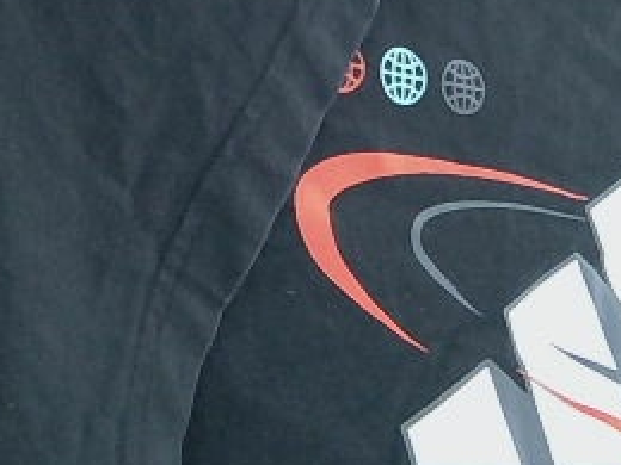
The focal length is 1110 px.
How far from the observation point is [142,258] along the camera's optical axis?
0.28 metres

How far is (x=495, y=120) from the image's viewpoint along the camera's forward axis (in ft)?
1.16

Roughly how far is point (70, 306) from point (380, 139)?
109 millimetres

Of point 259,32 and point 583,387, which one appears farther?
point 583,387

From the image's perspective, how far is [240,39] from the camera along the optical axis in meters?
0.30

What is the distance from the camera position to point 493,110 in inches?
13.88

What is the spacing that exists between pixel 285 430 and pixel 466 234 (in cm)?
8.5

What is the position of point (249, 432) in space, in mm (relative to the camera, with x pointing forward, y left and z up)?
(294, 16, -51)

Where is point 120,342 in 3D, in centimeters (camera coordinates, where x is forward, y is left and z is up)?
(27.3, 4.6, -2.6)

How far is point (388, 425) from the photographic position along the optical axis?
318mm

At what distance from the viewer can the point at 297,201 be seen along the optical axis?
30.9 cm

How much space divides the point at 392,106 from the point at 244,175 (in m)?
0.06

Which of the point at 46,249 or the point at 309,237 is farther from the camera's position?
the point at 309,237

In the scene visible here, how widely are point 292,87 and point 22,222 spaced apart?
8.8 centimetres

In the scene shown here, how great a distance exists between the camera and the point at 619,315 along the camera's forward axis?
1.221 feet

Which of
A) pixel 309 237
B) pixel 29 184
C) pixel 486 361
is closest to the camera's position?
pixel 29 184

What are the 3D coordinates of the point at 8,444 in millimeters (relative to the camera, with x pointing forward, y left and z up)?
(241, 64, -44)

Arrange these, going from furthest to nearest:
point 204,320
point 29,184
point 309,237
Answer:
point 309,237 → point 204,320 → point 29,184

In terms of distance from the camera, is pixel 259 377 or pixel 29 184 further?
pixel 259 377

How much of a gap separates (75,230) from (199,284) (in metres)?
0.04

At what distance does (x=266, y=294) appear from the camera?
300 mm

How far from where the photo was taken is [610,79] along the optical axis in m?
0.38

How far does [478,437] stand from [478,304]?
0.127ft
